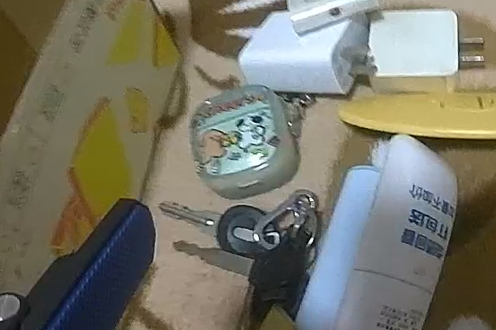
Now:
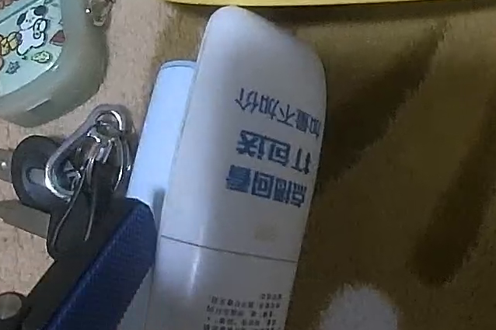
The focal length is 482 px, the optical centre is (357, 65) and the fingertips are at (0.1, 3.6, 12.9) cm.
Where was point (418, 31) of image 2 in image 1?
out of view
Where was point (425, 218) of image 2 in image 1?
out of view
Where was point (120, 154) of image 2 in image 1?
[312, 223]
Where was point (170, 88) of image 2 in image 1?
[358, 183]
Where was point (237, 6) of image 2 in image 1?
[407, 134]
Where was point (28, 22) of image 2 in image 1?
[247, 126]
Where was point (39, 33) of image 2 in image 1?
[257, 135]
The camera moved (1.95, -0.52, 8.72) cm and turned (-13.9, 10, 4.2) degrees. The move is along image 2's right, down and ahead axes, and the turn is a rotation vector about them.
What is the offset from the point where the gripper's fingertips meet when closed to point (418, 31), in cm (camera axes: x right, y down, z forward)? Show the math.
In image 1: out of view, so can't triangulate
Estimated depth ≈ 16.1 cm
Right of the camera = (x - centre x) · depth / focal length = (418 - 357) · 16.1 / 482 = 2.0 cm
Down from the camera = (y - centre y) · depth / focal length = (31 - 65) · 16.1 / 482 = -1.1 cm
From the fingertips = (right, down, depth) - fingertips = (2.0, -1.1, 16.1) - (0.1, 3.6, 12.9) = (1.9, -4.7, 3.2) cm
Would the fingertips close on that exact spot? no
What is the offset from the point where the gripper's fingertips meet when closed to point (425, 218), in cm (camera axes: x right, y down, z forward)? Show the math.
In image 1: out of view, so can't triangulate
Estimated depth ≈ 13.7 cm
Right of the camera ≈ 2.0 cm
Down from the camera ≈ 4.6 cm
From the fingertips = (right, down, depth) - fingertips = (2.0, 4.6, 13.7) - (0.1, 3.6, 12.9) = (1.9, 1.0, 0.8) cm
Would the fingertips close on that exact spot? maybe
